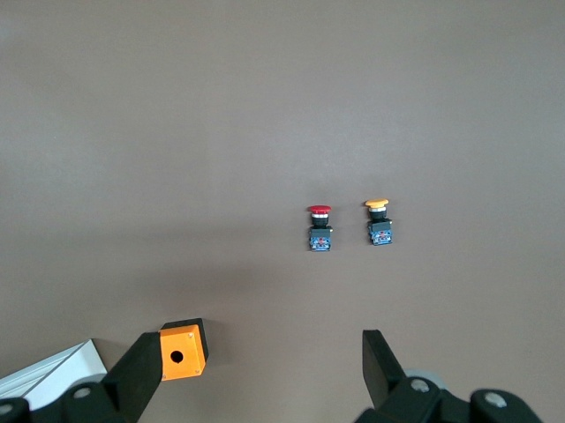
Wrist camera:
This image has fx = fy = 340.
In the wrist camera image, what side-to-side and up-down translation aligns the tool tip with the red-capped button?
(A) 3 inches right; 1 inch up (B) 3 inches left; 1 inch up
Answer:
(A)
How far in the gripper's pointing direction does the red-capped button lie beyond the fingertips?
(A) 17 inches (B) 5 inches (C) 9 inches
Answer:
(A)
